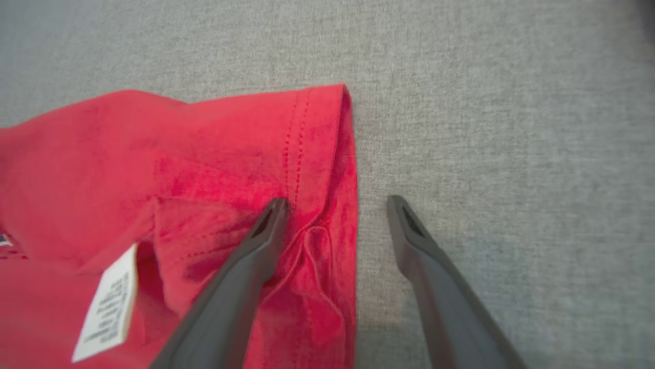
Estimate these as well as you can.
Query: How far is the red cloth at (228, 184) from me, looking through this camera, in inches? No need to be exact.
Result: Estimated at 4 in.
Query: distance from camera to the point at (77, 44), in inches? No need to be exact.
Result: The depth is 7 in.
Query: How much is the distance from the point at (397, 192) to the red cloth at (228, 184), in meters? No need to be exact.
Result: They're about 0.07 m apart.
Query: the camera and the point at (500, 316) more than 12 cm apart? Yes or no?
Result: no
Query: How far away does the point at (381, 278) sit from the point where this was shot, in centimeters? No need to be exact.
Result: Looks like 9 cm.
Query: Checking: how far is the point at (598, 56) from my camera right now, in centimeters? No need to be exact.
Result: 8 cm from the camera.
